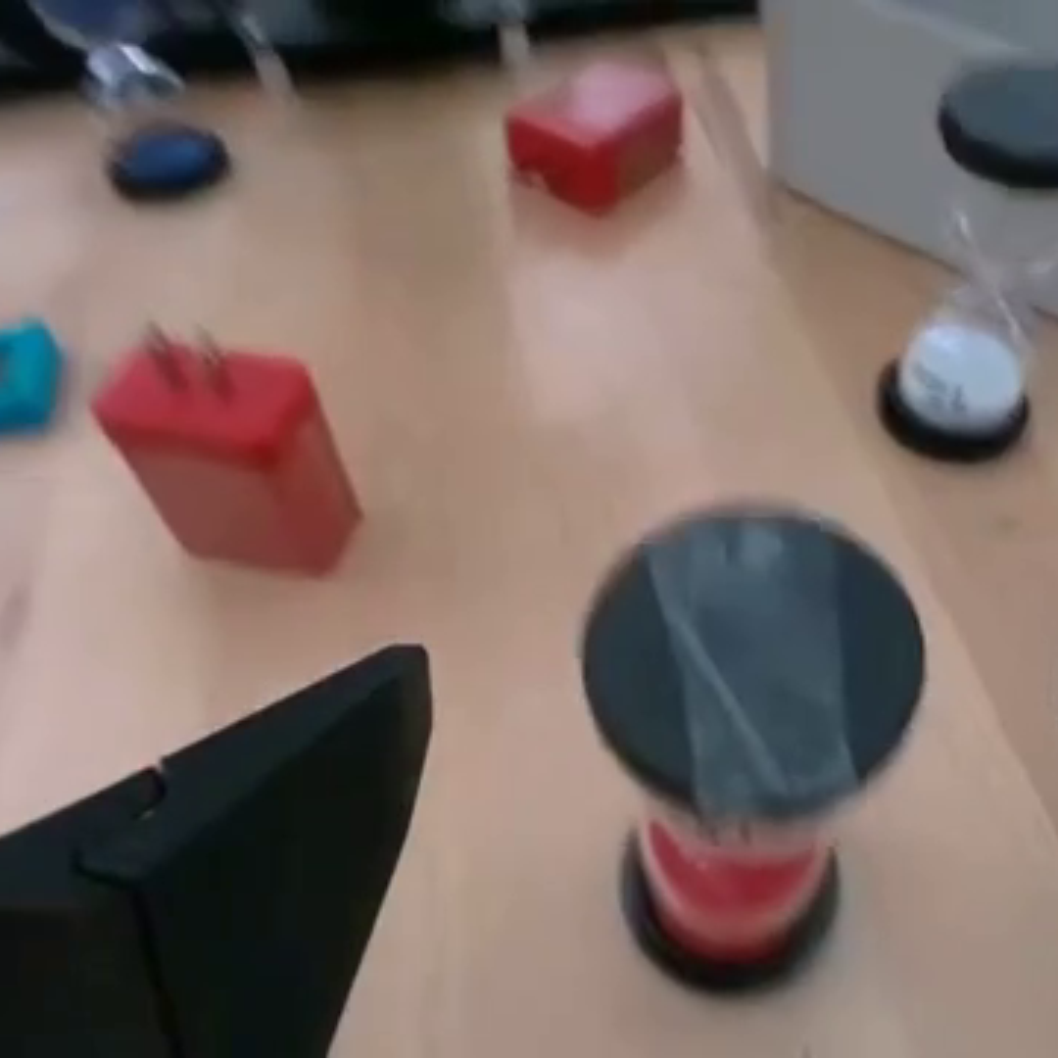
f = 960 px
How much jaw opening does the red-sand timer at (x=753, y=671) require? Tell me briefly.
Something like 3.8cm.
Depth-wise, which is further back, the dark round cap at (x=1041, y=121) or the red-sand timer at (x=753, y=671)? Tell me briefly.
The dark round cap, by depth.
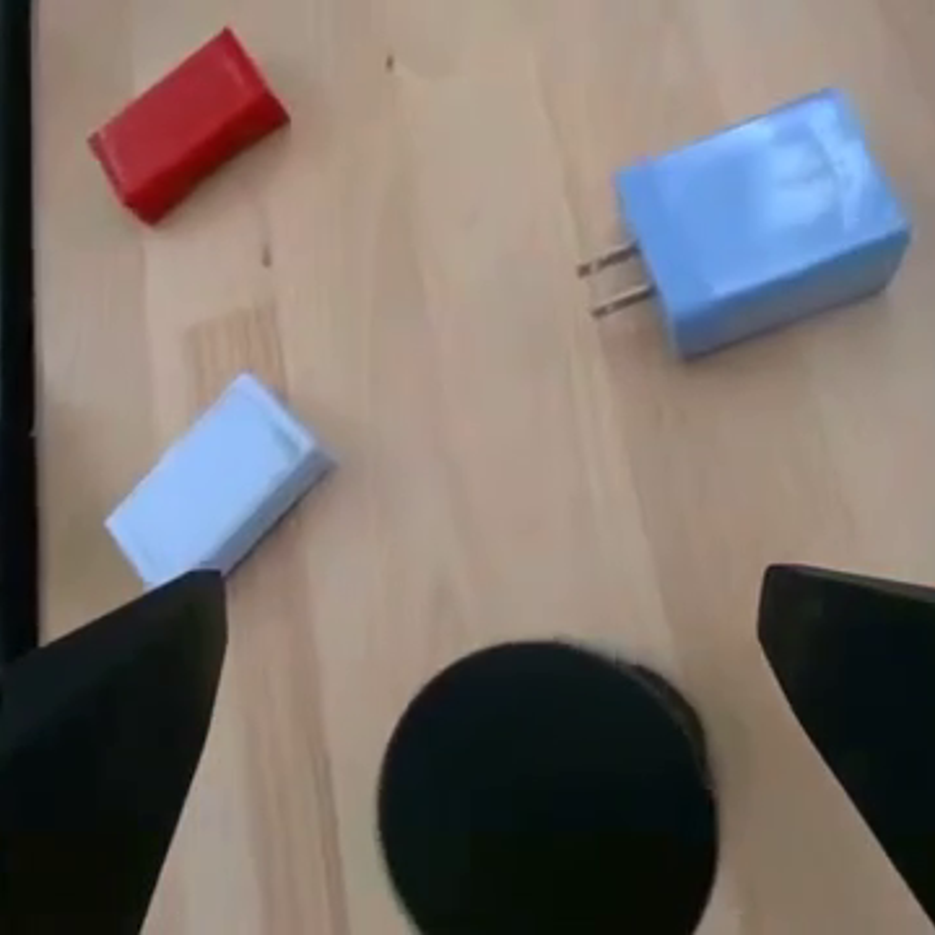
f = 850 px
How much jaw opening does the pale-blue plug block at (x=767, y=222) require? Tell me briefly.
Something like 5.6cm.
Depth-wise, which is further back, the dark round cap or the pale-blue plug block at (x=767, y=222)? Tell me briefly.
The pale-blue plug block, by depth.
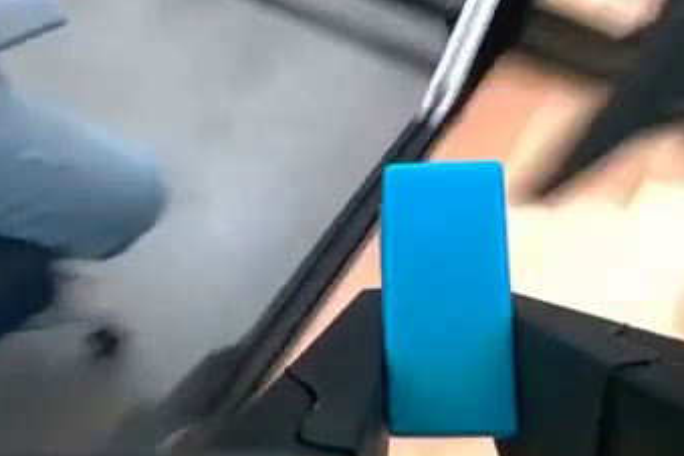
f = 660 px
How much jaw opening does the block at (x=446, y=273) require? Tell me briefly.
Something like 1.7cm.
